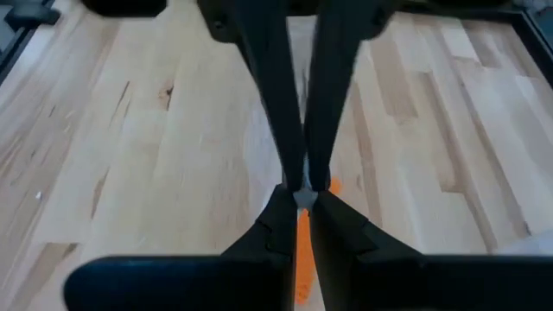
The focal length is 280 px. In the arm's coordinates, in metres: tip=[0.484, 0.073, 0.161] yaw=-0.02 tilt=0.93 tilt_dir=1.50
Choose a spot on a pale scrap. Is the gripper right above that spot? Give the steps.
Pale scrap: pixel (301, 199)
Where the gripper would land: (302, 201)
Error right in the image ≈ -0.002 m
Error up in the image ≈ -0.005 m
Image right, in the arm's axes = (cos(yaw), sin(yaw)) = (cos(-0.02), sin(-0.02)) = (1.000, -0.020)
Image up, in the arm's axes = (-sin(yaw), cos(yaw)) = (0.020, 1.000)
Move = error right × image right + error up × image up = -0.002 × (1.000, -0.020) + (-0.005) × (0.020, 1.000) = (-0.002, -0.005) m
Target = tip + move = (0.484, 0.073) + (-0.002, -0.005) = (0.482, 0.068) m
Distance to move = √((-0.002)² + (-0.005)²) = 0.005 m
Lined up (within 0.02 m)? 0.005 < 0.02, so yes
